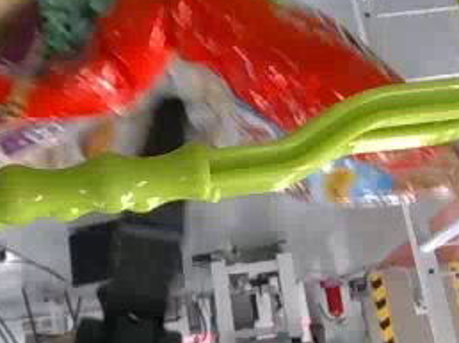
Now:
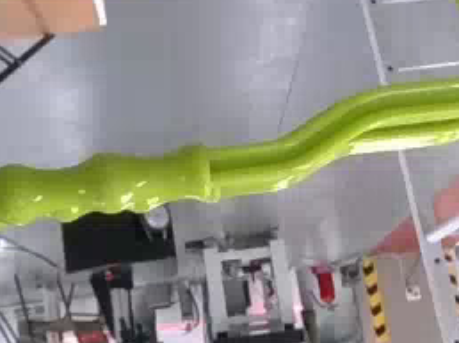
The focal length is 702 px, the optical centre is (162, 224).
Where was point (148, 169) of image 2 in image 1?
moved
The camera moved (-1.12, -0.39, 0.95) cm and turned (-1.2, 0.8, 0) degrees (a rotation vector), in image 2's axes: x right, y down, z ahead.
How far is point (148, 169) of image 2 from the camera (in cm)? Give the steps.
In image 1: it moved, so can't triangulate
Depth by eye: about 16.6 cm
